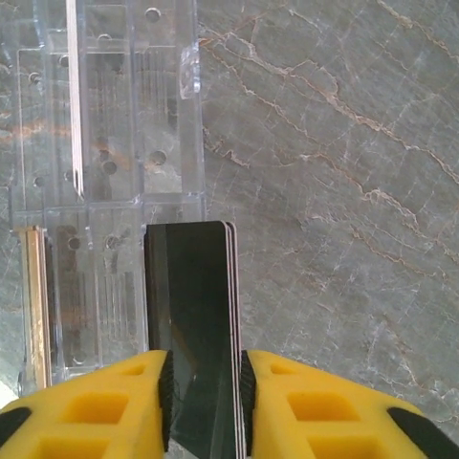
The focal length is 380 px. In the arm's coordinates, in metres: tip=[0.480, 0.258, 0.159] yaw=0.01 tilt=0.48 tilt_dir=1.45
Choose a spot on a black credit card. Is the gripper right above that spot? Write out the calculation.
Black credit card: pixel (192, 316)
Going straight down, the gripper lands at: (200, 329)
Error right in the picture ≈ -0.003 m
Error up in the picture ≈ 0.004 m
Picture right, in the arm's axes = (cos(yaw), sin(yaw)) = (cos(0.01), sin(0.01)) = (1.000, 0.010)
Picture up, in the arm's axes = (-sin(yaw), cos(yaw)) = (-0.010, 1.000)
Move = error right × picture right + error up × picture up = -0.003 × (1.000, 0.010) + 0.004 × (-0.010, 1.000) = (-0.003, 0.004) m
New position = tip + move = (0.480, 0.258) + (-0.003, 0.004) = (0.477, 0.262) m
Distance to move = √((-0.003)² + 0.004²) = 0.005 m
Lined up (within 0.02 m)? 0.005 < 0.02, so yes
